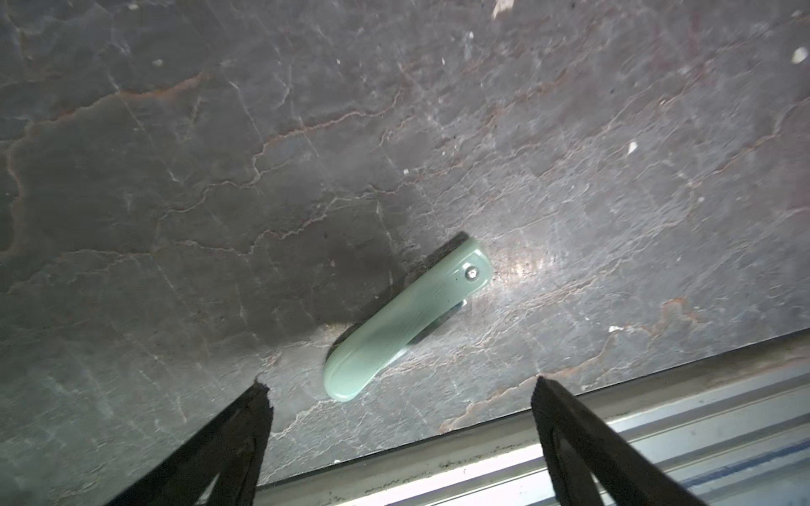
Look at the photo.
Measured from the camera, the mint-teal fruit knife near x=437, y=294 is 13.3 cm away.
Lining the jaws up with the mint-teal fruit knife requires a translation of 1.6 cm to the right and 0.8 cm up.
